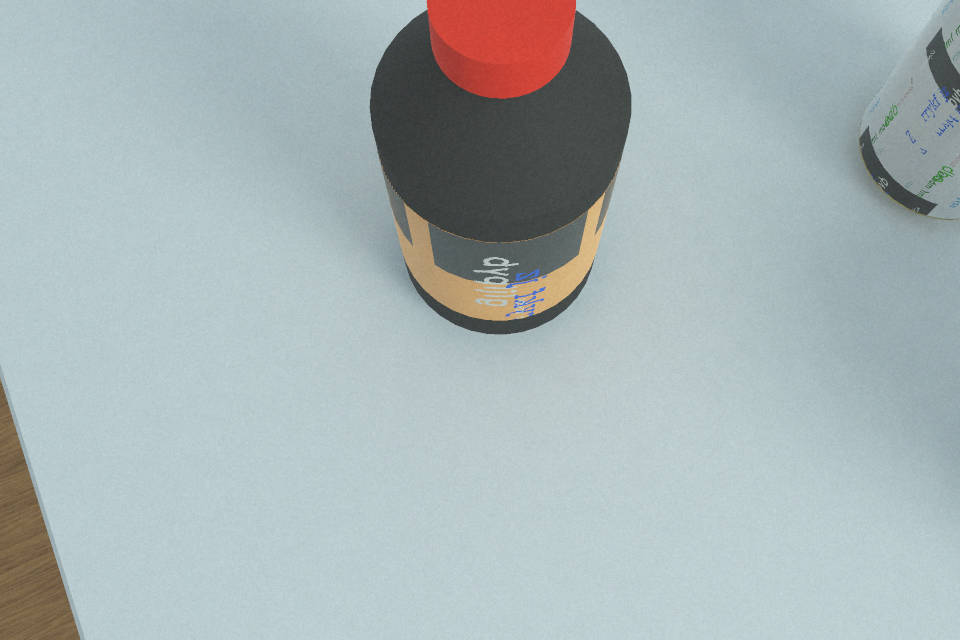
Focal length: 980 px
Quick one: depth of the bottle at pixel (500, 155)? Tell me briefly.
I'd say 0.215 m.
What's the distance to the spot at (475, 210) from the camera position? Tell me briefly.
0.225 m, roughly.
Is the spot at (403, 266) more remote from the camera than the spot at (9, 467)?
nope
